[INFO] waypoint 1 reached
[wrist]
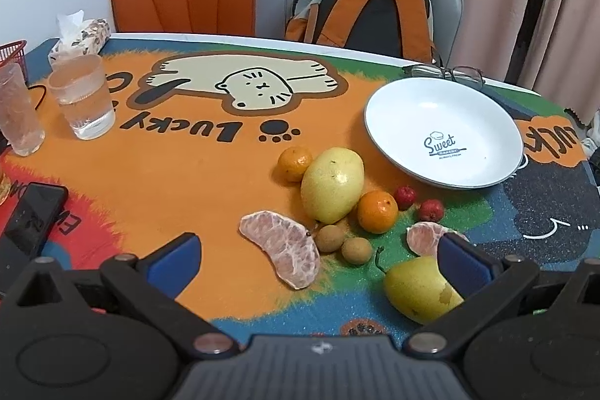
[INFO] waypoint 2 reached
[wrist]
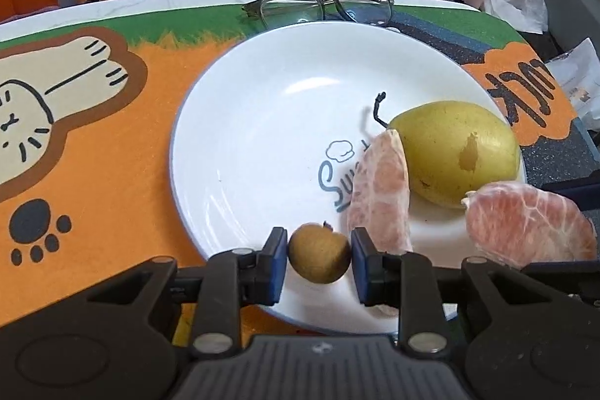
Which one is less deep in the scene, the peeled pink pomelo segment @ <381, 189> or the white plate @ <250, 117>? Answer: peeled pink pomelo segment
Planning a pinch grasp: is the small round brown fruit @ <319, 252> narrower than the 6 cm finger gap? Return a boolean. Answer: true
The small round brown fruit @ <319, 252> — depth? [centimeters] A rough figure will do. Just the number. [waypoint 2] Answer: 14
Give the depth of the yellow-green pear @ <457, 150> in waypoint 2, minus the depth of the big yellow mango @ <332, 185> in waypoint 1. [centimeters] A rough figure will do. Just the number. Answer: -17
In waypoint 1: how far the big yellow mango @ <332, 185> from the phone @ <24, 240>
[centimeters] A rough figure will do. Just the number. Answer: 36
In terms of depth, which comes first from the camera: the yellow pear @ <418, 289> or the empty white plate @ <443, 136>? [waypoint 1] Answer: yellow pear
